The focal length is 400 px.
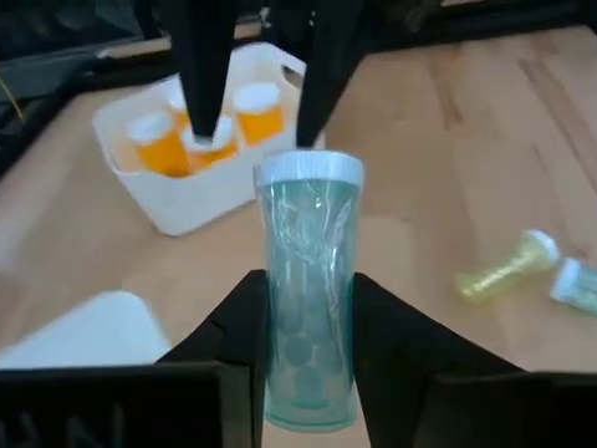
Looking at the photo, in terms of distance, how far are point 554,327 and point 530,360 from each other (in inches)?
1.13

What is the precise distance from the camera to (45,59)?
3029 millimetres

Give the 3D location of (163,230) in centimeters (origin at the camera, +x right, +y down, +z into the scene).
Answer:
(-12.2, 0.6, 35.7)

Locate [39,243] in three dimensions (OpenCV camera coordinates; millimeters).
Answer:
(-261, 19, 388)

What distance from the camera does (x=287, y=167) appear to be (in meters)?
0.094

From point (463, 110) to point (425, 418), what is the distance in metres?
0.423

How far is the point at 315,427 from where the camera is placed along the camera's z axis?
0.091 meters

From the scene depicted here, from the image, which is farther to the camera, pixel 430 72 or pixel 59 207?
pixel 430 72

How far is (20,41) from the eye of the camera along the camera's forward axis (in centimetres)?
281.4

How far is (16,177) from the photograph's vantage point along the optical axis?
0.483 metres

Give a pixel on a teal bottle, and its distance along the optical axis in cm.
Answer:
(306,280), 9.2 cm

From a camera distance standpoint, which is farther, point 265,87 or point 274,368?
point 265,87

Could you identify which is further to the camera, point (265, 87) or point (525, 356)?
point (265, 87)

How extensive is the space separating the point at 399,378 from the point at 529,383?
0.032m

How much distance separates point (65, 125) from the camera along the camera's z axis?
1.837 feet

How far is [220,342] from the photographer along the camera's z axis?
6.8 centimetres

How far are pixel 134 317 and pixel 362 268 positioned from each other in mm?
166

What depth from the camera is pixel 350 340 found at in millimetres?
97
